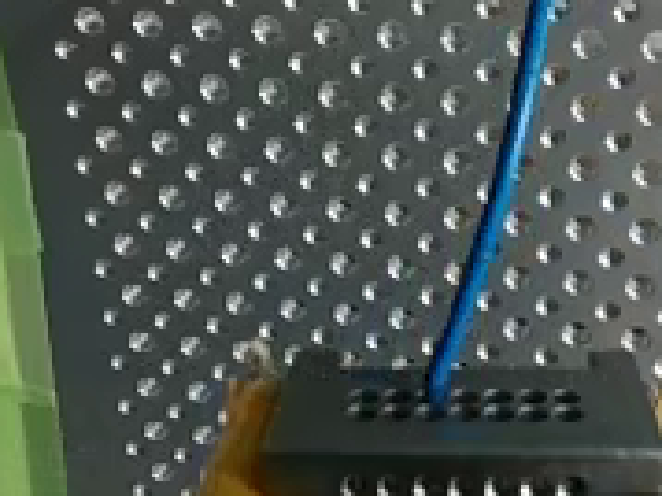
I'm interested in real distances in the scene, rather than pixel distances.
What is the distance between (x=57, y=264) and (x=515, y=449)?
321mm

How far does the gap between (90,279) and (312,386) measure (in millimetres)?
292

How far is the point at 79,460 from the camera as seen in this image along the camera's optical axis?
1.503ft

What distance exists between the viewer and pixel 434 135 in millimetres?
353

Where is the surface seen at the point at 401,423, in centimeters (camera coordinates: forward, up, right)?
(12.6, -2.0, 0.8)

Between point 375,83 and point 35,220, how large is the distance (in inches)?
5.51

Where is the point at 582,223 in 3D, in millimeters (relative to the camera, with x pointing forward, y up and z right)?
(354, 8, 81)

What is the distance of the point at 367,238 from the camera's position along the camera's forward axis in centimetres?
37.8

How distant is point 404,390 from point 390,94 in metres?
0.229

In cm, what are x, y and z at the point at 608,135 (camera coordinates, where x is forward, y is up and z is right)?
(33.4, 3.5, 8.5)

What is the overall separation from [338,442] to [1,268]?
0.325 m

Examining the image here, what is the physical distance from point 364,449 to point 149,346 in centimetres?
31.1

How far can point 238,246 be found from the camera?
394mm

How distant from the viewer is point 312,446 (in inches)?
4.86

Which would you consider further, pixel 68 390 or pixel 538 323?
pixel 68 390

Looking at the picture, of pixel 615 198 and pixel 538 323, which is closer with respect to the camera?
pixel 615 198

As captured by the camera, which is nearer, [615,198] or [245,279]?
[615,198]

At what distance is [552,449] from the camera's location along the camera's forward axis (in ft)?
0.389

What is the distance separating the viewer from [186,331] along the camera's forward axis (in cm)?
41.4

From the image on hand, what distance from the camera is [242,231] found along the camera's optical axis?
388 mm

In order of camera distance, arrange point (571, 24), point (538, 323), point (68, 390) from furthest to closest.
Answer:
point (68, 390) → point (538, 323) → point (571, 24)

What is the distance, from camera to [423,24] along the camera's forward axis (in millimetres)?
336

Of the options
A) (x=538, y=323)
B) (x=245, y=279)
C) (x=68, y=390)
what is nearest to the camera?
(x=538, y=323)
